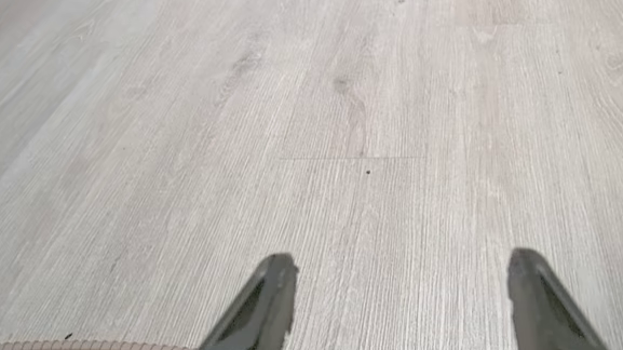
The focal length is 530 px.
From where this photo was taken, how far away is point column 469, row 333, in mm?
Approximately 471 mm.
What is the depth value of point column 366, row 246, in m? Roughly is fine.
Approximately 0.57 m.
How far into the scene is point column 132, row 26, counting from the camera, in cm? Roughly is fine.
Approximately 106 cm.
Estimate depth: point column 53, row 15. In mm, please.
Approximately 1159 mm.
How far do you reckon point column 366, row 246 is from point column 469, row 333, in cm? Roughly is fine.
Approximately 15 cm.
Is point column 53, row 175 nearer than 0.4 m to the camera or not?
No.
